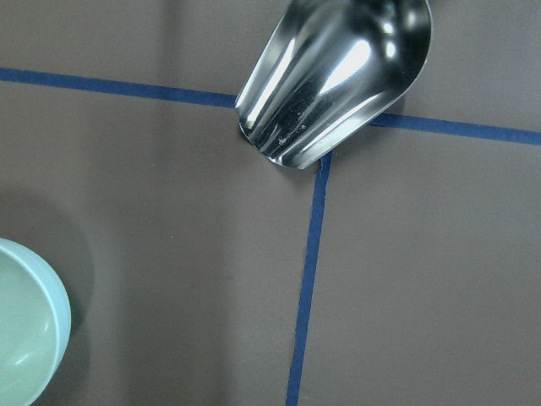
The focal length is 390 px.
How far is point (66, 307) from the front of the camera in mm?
290

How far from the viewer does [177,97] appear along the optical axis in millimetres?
304

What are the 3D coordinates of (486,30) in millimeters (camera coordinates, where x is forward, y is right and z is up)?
(291, 161, 128)

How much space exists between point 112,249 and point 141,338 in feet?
0.258

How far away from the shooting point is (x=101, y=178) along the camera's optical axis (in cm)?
31.2

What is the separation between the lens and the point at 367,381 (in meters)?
0.322

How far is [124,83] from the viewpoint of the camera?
0.303 metres

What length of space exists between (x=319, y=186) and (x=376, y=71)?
0.093 meters

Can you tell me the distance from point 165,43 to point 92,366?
27.1 cm

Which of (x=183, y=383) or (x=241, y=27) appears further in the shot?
(x=183, y=383)

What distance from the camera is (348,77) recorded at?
27.4cm

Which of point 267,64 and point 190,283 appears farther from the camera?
point 190,283

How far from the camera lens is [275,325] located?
1.048 feet

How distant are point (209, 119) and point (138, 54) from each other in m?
0.073

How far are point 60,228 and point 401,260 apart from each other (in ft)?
0.906

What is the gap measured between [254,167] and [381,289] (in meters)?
0.142

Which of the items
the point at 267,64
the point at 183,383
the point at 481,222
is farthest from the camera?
the point at 183,383

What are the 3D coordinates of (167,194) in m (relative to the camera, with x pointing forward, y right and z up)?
(0.311, -0.083, 0.005)

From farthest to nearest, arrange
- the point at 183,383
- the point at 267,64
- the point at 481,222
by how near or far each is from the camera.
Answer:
the point at 183,383 > the point at 481,222 > the point at 267,64

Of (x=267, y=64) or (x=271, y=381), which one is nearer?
(x=267, y=64)

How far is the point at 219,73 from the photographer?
30.1 cm

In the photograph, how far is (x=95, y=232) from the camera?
31.6 cm

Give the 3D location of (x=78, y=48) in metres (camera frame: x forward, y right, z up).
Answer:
(0.302, -0.150, 0.119)
